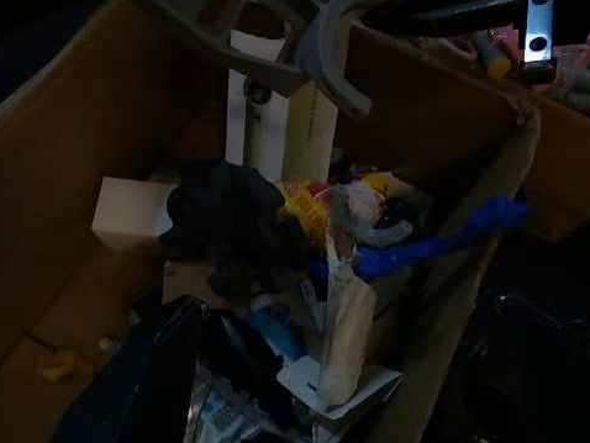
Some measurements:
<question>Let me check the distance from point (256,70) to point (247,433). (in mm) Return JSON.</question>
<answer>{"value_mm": 256}</answer>
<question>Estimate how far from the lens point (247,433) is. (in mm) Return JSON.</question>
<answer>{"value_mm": 361}</answer>
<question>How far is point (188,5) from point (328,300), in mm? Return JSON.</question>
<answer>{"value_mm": 198}</answer>
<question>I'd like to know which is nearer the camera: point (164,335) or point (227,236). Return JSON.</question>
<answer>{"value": "point (164,335)"}</answer>
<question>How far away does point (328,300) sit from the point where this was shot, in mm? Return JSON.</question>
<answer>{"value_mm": 336}</answer>
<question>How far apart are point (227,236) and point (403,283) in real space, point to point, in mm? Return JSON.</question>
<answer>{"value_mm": 138}</answer>
